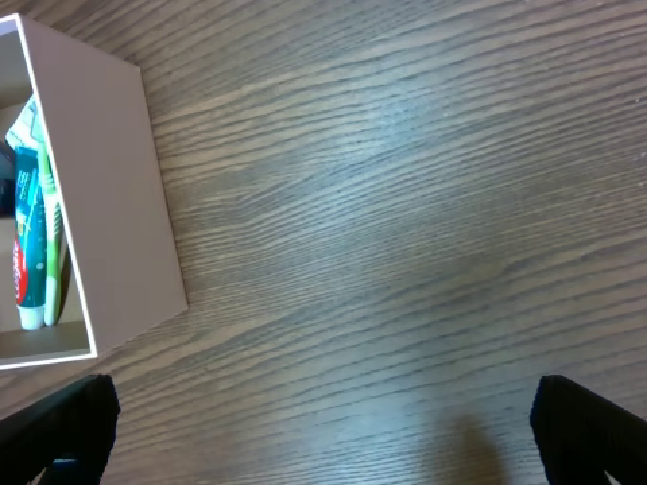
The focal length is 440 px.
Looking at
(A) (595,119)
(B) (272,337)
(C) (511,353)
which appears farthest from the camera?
(B) (272,337)

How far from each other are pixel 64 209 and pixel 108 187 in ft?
0.13

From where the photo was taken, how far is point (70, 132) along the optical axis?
0.24 m

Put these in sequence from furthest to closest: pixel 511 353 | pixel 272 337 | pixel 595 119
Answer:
pixel 272 337 > pixel 511 353 > pixel 595 119

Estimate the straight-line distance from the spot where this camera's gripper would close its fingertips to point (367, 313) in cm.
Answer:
21.6

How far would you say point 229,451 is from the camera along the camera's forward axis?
342mm

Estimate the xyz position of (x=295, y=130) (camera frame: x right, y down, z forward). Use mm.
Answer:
(-19, -78, 303)

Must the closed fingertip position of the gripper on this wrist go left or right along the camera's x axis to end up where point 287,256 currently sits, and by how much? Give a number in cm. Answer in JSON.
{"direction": "left", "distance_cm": 2.4}

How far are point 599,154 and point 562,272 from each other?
7.6cm

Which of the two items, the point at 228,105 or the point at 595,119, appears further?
the point at 228,105

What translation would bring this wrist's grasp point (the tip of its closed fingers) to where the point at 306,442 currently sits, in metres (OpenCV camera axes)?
(-0.011, 0.116, 0.234)

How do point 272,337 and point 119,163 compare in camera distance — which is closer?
point 119,163

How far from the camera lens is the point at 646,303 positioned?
0.27 metres

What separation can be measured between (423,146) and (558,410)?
0.22 meters

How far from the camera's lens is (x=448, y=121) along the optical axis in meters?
0.28

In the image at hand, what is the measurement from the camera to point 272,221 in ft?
1.03

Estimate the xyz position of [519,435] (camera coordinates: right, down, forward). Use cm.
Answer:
(13.3, 13.1, 29.7)

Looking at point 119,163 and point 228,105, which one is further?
point 228,105

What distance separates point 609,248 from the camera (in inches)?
10.74

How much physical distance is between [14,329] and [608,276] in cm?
45.8

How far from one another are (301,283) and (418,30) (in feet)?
0.61

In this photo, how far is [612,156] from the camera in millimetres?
266

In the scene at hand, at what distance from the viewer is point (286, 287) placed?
0.32 metres

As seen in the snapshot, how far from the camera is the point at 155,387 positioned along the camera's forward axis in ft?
1.14

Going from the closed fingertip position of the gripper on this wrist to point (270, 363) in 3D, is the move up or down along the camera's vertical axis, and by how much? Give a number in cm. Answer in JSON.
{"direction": "down", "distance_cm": 5.6}

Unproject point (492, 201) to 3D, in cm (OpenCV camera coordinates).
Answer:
(10.9, -2.7, 28.3)

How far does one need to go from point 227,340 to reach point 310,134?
0.541 feet
